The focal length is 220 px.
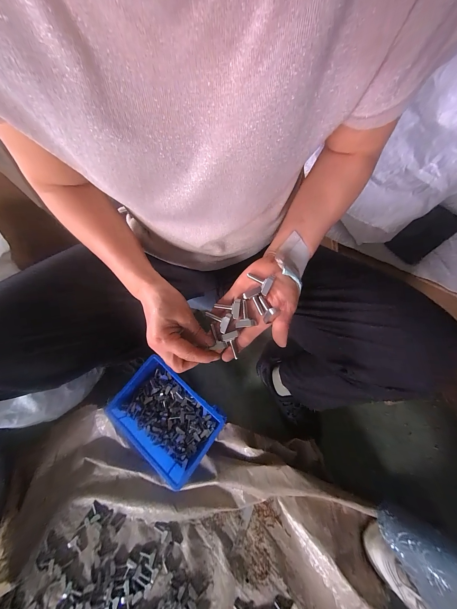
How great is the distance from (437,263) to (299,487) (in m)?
0.57

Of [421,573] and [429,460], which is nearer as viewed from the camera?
[421,573]

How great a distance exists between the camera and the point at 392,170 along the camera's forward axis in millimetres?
452

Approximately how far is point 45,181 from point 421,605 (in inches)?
36.72

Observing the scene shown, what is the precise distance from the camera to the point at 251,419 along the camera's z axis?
1.856 ft

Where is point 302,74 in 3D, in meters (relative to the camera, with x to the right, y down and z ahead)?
(0.046, -0.144, 0.137)

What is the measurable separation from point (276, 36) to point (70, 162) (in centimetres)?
19.2

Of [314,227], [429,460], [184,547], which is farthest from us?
[429,460]

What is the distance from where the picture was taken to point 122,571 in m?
0.48

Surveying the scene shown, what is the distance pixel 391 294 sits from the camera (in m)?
0.28

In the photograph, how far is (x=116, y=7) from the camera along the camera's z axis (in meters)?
0.12

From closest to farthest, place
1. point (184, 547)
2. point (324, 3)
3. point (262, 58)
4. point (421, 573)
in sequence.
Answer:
point (324, 3)
point (262, 58)
point (421, 573)
point (184, 547)

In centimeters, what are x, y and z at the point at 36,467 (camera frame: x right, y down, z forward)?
(-45.6, 38.7, 52.3)

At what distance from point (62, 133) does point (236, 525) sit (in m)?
0.74

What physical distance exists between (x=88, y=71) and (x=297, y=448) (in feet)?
2.20

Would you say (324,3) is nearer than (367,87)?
Yes

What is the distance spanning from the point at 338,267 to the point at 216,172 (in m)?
0.22

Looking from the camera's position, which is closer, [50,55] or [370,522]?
[50,55]

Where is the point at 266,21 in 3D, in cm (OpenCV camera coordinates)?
(2.2, -16.2, 12.6)

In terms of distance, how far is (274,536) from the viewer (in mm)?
506

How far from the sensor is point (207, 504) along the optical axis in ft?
1.66

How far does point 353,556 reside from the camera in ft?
1.57

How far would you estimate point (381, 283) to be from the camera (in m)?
0.29
